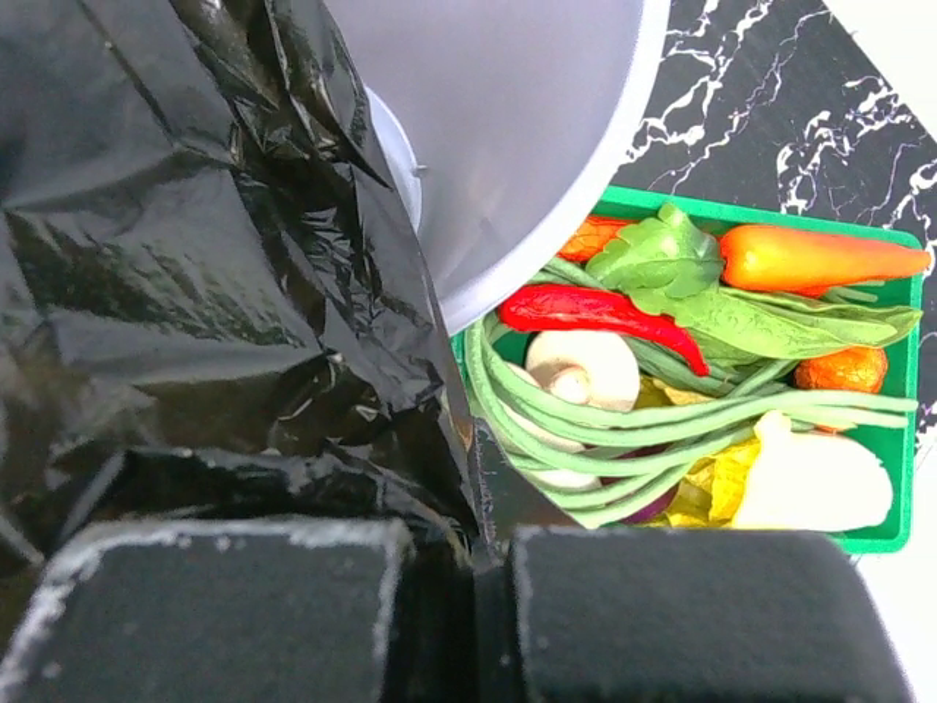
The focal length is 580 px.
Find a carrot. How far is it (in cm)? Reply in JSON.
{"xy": [766, 257], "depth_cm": 38.5}
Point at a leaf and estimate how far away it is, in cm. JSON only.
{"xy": [665, 255], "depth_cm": 38.9}
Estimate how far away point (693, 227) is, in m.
0.389
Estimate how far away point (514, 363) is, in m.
0.414
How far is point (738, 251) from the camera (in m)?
0.389
